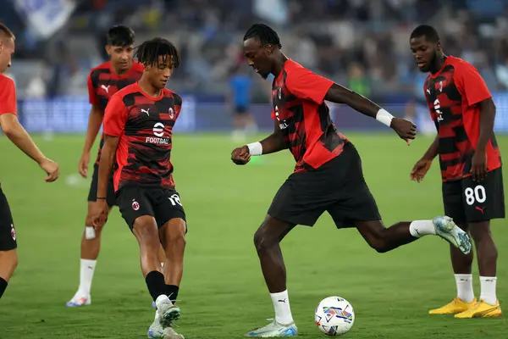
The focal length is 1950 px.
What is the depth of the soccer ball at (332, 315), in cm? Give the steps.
Endpoints: (314, 315), (354, 315)
Real size ≈ 30.6 cm
Size in the image = 354 − 314 = 40 px
Distance = focal length × real size ÷ size in the image = 1950 × 30.6 ÷ 40 = 1491.8 cm
